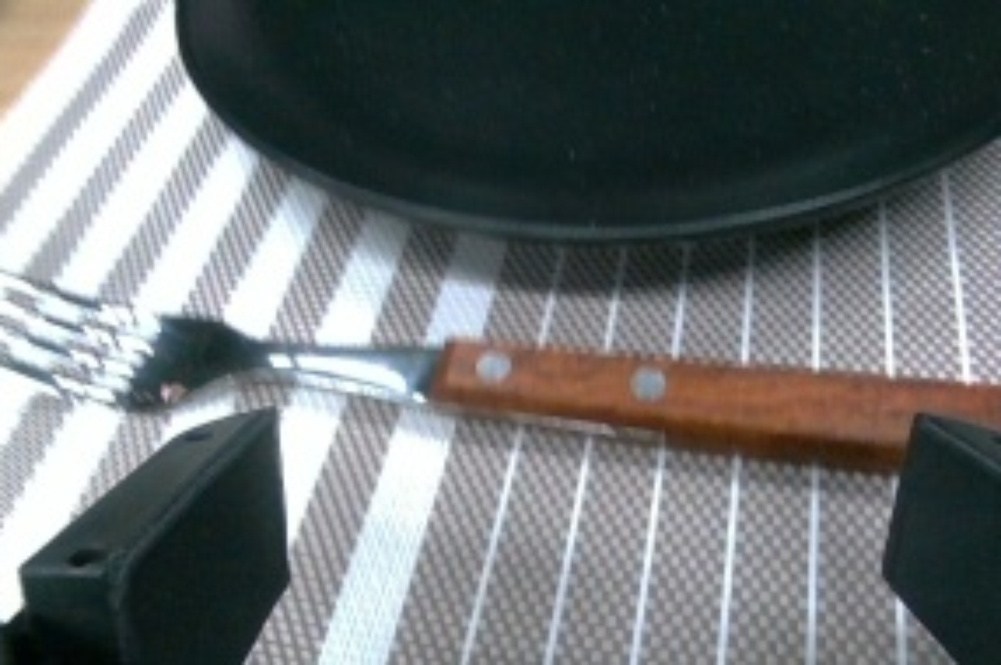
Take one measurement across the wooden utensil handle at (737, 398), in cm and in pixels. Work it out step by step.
True span ≈ 1.4 cm
Edge pixels: (733, 448), (740, 368)
Span in the image = √((740 − 733)² + (448 − 368)²) = 80 px
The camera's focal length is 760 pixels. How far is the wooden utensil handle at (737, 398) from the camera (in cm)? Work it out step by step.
Distance from the camera = focal length × true span / span in the image = 760 × 1.4 / 80 = 13.3 cm
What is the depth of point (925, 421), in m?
0.088
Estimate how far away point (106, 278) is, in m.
0.173
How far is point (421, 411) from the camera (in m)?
0.145
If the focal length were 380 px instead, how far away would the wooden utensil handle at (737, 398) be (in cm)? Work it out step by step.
Distance from the camera = focal length × true span / span in the image = 380 × 1.4 / 80 = 6.7 cm
